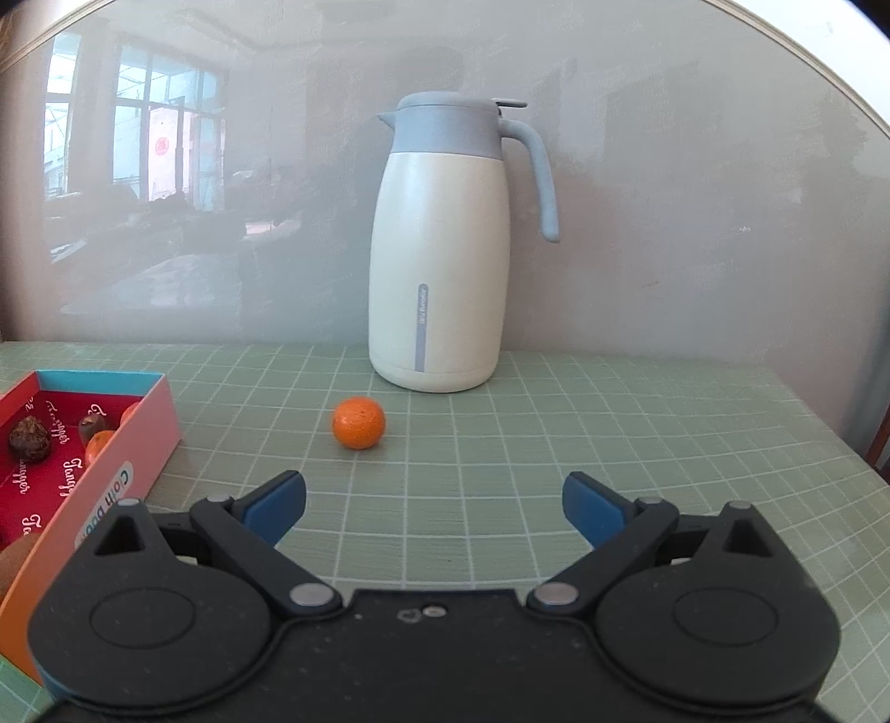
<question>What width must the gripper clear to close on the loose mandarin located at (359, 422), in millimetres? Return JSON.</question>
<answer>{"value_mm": 39}</answer>
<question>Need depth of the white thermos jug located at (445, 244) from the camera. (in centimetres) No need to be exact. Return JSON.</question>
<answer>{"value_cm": 32}</answer>
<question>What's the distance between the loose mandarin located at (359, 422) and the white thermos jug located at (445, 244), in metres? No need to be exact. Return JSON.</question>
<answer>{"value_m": 0.16}</answer>
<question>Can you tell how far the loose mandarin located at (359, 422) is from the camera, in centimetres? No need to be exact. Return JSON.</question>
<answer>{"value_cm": 29}</answer>
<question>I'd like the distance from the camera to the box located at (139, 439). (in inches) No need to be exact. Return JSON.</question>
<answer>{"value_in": 9}</answer>
